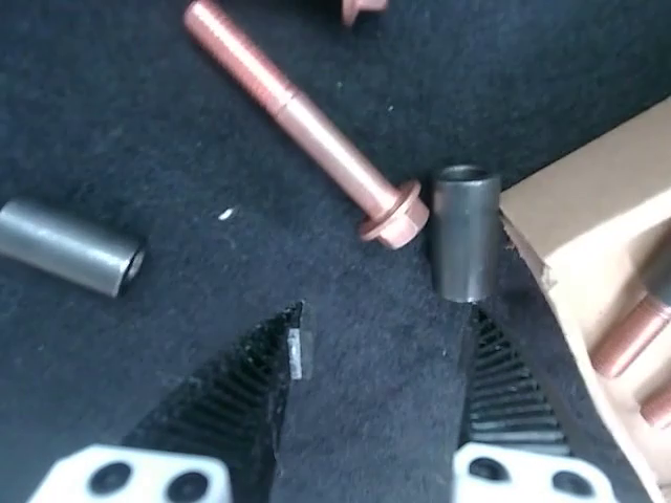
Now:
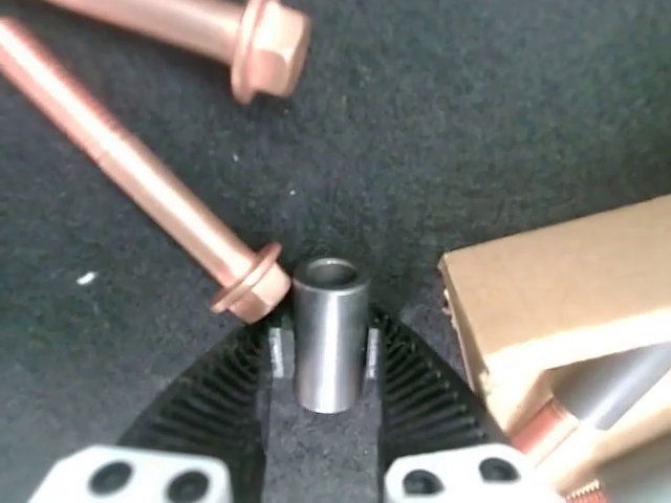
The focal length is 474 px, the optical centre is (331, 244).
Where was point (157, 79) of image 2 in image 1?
[269, 28]
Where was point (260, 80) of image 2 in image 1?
[360, 4]
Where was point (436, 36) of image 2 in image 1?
out of view
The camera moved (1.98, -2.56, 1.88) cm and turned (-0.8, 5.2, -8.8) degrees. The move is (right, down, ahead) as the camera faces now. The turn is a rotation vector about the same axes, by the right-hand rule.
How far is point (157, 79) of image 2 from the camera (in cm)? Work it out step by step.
In image 1: (269, 28)
Lens distortion: small
With the camera's turn undone = (269, 28) rotated by (0.8, -5.2, 8.8) degrees = (259, 7)
Disparity in x = 259 - 157 = 102 px
Pixels from centre = 259 - 331 = -72 px
Depth = (focal length * move right - pixels from centre * move ahead) / disparity = (474 * 1.98 - (-72) * 1.88) / 102 = (938.52 - (-135.36)) / 102 = 1073.88 / 102 = 10.5 cm
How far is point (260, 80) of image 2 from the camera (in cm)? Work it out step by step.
In image 1: (360, 4)
Lens distortion: small
With the camera's turn undone = (360, 4) rotated by (0.8, -5.2, 8.8) degrees = (354, 1)
Disparity in x = 354 - 260 = 94 px
Pixels from centre = 354 - 331 = 23 px
Depth = (focal length * move right - pixels from centre * move ahead) / disparity = (474 * 1.98 - 23 * 1.88) / 94 = (938.52 - 43.24) / 94 = 895.28 / 94 = 9.5 cm
